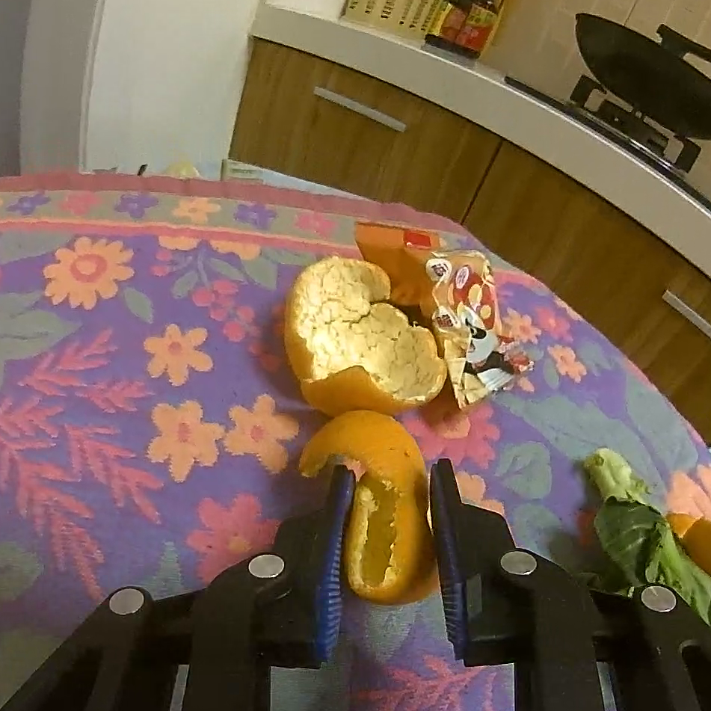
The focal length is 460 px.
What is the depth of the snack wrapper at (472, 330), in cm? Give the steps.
Actual span: about 6.9 cm
Endpoints: (439, 253), (498, 390)
Span in pixels = sqrt((498 - 439)^2 + (390 - 253)^2) = 149 px
Depth = focal length * actual span / span in pixels = 460 * 6.9 / 149 = 21.3 cm
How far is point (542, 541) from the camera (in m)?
0.167
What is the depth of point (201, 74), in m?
0.490
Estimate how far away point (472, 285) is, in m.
0.225
